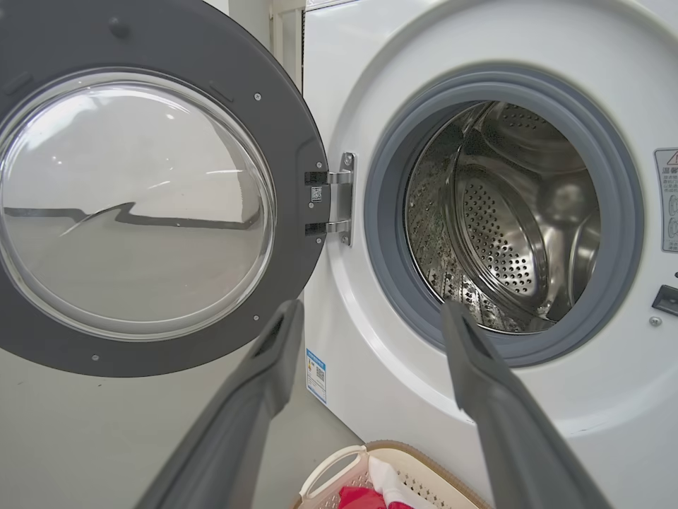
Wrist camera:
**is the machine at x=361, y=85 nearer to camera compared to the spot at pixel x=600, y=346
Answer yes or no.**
no

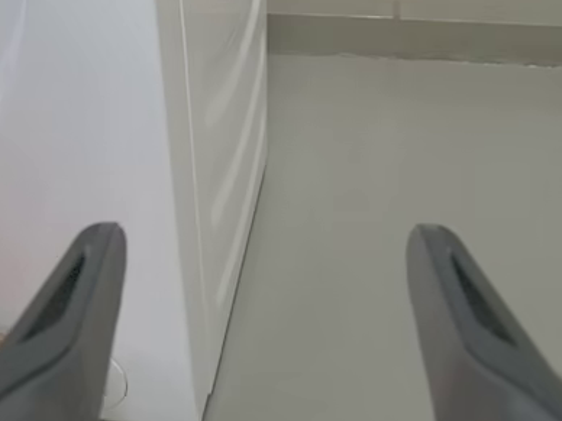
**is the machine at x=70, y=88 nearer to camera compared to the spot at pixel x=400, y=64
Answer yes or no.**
yes

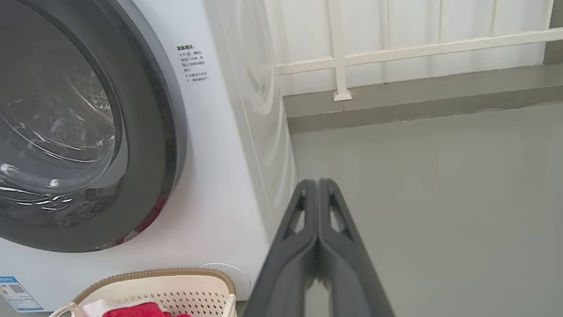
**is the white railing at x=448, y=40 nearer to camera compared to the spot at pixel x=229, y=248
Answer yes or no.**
no

